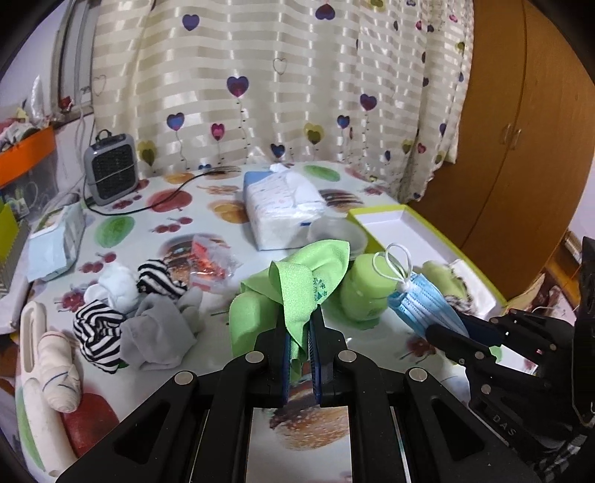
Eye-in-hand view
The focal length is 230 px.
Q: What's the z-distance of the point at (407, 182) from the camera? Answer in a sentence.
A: Seen from the camera, the point at (407, 182) lies at a depth of 990 mm.
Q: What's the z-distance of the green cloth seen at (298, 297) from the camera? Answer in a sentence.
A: Seen from the camera, the green cloth seen at (298, 297) lies at a depth of 99 mm.
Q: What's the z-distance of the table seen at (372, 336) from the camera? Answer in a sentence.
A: Seen from the camera, the table seen at (372, 336) lies at a depth of 227 mm.
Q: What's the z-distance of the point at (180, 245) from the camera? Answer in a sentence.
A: Seen from the camera, the point at (180, 245) lies at a depth of 291 mm.
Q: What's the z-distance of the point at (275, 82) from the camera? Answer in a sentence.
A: Seen from the camera, the point at (275, 82) lies at a depth of 491 mm.
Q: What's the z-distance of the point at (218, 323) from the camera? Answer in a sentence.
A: Seen from the camera, the point at (218, 323) lies at a depth of 216 mm.
